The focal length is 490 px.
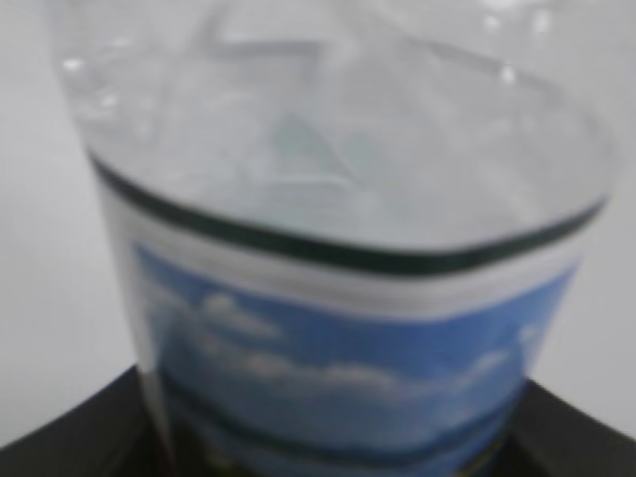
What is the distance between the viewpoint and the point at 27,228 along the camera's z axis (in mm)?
313

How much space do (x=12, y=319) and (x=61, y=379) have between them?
0.138ft

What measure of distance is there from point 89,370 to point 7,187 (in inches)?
5.21

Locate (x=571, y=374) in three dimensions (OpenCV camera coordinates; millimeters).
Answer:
(160, 98, 313)

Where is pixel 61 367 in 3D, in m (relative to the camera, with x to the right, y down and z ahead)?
(-0.146, 0.082, 0.277)

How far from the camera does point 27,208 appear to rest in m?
0.32

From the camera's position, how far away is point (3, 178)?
0.32 m

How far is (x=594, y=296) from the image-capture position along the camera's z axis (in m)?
0.32

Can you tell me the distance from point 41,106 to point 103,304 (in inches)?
6.02

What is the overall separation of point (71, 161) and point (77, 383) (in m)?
0.16

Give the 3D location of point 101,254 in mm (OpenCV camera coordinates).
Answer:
(-156, 24, 350)

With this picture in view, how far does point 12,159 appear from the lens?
0.34 metres

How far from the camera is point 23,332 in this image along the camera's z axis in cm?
27.1

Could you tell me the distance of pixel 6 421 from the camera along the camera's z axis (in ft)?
0.78

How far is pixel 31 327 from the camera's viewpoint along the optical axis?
27.6cm

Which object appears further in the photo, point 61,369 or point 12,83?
point 12,83

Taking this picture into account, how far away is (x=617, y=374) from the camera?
31.0 cm

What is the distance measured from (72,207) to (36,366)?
0.12 m

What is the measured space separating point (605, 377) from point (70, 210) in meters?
0.37
